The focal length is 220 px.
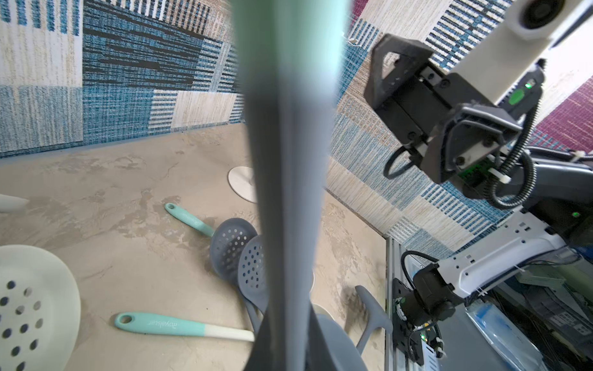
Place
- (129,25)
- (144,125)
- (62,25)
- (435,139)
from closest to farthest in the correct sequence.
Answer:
(435,139)
(62,25)
(129,25)
(144,125)

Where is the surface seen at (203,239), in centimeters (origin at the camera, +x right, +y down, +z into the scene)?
(-17.9, 9.6, 41.5)

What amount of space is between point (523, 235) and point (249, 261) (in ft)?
1.621

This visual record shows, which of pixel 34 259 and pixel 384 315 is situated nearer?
pixel 34 259

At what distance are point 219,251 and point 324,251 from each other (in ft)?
0.960

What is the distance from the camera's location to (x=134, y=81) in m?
0.456

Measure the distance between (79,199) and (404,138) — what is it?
0.488 m

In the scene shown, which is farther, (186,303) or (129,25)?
(129,25)

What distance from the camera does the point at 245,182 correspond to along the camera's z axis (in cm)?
60.2

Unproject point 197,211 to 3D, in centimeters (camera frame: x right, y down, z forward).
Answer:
(-21.0, 5.1, 45.4)

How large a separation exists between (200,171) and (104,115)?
220 millimetres

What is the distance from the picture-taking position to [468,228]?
73.5 cm

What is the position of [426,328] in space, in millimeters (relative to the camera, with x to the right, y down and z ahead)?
(304, 312, 527)

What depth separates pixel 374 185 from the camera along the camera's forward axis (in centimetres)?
79.7

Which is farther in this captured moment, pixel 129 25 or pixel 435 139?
pixel 129 25

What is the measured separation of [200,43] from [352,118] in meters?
0.509

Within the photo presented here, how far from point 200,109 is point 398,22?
0.642 m

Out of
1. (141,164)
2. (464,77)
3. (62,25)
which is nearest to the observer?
(464,77)

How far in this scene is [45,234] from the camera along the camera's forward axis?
29.2cm

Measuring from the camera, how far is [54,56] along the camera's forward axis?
329mm

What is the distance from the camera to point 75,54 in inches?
13.73

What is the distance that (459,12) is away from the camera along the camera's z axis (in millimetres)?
567

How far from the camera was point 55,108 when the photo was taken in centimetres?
36.7
